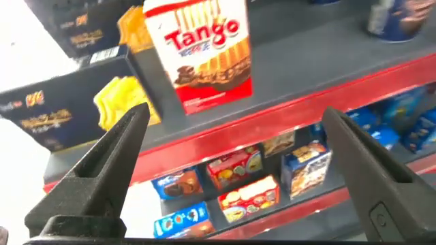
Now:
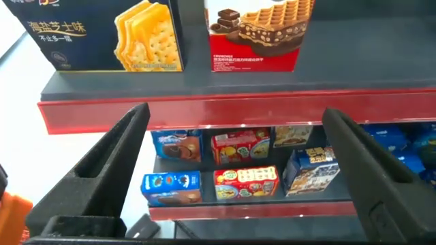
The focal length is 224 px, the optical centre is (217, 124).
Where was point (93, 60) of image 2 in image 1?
[82, 135]
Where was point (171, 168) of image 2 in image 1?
[177, 207]
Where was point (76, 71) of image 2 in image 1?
[69, 148]
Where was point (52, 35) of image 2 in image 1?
[42, 125]
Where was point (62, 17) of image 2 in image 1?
[49, 110]
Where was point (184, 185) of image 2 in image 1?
[194, 219]
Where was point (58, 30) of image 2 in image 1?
[47, 121]
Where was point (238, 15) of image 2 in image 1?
[192, 68]
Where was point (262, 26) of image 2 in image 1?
[215, 69]
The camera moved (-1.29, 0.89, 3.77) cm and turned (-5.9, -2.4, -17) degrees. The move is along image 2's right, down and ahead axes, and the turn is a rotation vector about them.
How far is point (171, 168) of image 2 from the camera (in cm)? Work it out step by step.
Match in image 1: (177, 207)
Lens distortion: small
Corrected for the turn = (177, 207) rotated by (5.9, 2.4, 17) degrees = (169, 168)
Disparity in x = 169 - 171 = -2 px, too small to triangulate
Depth by eye: about 63.1 cm
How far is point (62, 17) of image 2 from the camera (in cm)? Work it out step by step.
Match in image 1: (49, 110)
Lens distortion: small
Corrected for the turn = (49, 110) rotated by (5.9, 2.4, 17) degrees = (74, 41)
Disparity in y = 41 - 17 = 24 px
Pixels from centre = 41 - 124 = -83 px
Depth = (focal length * move down - pixels from centre * move ahead) / disparity = (224 * 0.89 - (-83) * 3.77) / 24 = (199.36 - (-312.91)) / 24 = 512.27 / 24 = 21.3 cm
